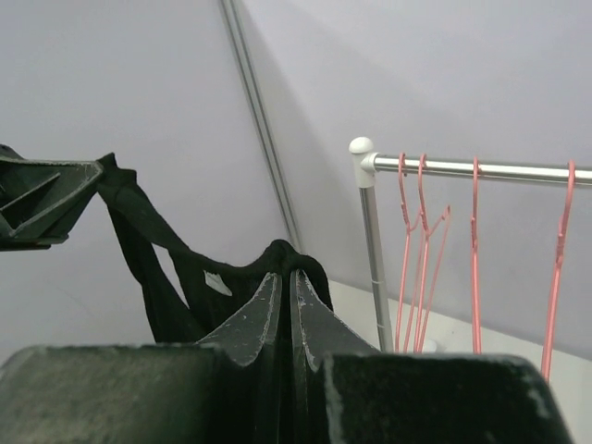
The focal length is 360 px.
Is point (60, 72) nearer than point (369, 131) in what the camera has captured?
Yes

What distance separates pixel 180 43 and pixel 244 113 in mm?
220

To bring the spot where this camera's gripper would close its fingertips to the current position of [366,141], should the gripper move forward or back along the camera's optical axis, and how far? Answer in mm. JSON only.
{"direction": "forward", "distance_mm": 303}

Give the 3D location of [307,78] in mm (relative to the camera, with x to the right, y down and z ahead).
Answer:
(26, -335, 823)

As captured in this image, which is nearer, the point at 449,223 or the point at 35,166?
the point at 35,166

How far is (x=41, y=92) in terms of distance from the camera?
1.994 ft

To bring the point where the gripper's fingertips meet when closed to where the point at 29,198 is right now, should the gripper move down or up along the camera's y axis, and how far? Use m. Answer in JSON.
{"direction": "up", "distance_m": 0.041}

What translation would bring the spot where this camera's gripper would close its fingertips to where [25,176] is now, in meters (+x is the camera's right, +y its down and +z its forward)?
(-0.215, -0.060, 0.141)

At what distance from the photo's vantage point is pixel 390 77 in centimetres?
69.9

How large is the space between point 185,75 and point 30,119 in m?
0.316

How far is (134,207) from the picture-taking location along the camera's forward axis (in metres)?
0.275

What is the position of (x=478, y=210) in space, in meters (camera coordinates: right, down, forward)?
(0.370, -0.030, 0.729)

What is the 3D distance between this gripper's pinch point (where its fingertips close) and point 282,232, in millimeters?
964

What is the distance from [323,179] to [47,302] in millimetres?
661

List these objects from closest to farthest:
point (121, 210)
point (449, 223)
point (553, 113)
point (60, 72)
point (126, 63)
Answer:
point (121, 210)
point (553, 113)
point (60, 72)
point (126, 63)
point (449, 223)

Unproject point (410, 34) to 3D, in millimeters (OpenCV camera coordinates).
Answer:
(203, -338, 638)

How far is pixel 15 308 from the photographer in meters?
0.630

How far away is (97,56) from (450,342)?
0.953 meters

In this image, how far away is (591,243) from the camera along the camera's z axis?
62.9cm

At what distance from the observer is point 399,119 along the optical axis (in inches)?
28.98

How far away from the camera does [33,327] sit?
65.4 cm

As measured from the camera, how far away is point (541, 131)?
0.587 m

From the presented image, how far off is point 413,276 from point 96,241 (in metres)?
0.735

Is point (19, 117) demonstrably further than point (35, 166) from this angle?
Yes

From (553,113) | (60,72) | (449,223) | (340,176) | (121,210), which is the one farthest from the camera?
(340,176)

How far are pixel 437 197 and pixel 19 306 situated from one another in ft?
2.719

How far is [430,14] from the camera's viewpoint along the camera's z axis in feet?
1.967
